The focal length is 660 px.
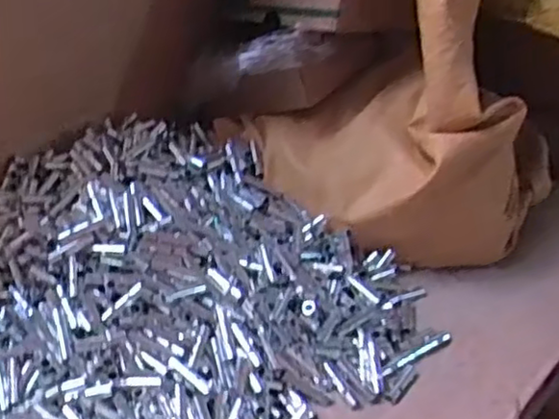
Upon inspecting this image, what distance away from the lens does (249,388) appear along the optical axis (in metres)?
0.543

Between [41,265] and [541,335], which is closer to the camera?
[41,265]

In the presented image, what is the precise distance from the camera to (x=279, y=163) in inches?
29.11

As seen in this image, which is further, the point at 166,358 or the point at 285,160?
the point at 285,160

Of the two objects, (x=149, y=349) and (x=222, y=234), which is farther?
(x=222, y=234)

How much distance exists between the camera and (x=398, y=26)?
0.785 m

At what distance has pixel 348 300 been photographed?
65.4 cm

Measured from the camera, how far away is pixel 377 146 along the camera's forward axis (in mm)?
712

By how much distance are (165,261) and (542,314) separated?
0.358 metres

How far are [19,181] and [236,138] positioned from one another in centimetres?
24.0

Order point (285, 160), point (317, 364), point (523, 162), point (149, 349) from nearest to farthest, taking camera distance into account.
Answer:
point (149, 349) → point (317, 364) → point (285, 160) → point (523, 162)

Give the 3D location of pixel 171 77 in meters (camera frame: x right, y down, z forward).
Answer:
(-0.126, -0.149, 0.782)

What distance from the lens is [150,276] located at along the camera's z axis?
0.576 meters

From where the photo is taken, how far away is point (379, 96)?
0.742 metres

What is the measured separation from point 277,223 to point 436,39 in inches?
8.38

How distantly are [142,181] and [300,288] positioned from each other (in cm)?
18.8

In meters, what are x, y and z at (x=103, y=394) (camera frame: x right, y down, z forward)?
(-0.138, 0.146, 0.498)

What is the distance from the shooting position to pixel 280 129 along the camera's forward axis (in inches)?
29.91

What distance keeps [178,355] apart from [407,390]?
199 millimetres

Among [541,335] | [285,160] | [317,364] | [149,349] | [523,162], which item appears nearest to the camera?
[149,349]

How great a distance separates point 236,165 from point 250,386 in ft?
0.846

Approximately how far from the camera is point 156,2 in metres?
0.752

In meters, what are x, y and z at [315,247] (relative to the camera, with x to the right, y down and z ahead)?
(0.033, 0.040, 0.690)
